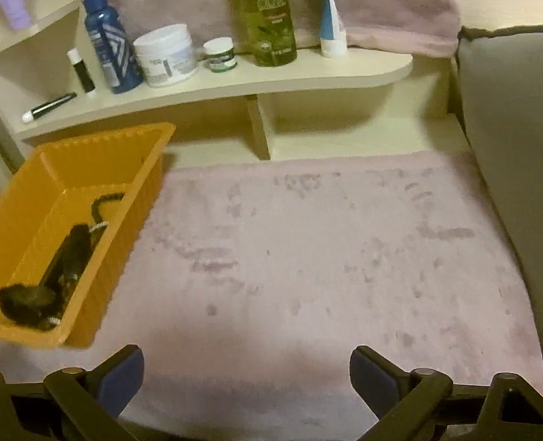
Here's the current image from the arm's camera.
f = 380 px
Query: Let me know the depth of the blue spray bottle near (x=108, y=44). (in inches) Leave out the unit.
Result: 14.8
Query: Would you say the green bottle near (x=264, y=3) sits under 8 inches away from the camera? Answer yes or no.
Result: No
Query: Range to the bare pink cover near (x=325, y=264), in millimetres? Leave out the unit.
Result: 314
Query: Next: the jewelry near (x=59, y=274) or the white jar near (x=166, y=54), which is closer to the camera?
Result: jewelry
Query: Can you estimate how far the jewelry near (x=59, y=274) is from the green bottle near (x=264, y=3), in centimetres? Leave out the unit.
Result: 32.8
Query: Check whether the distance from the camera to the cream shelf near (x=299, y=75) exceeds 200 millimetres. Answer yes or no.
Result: Yes
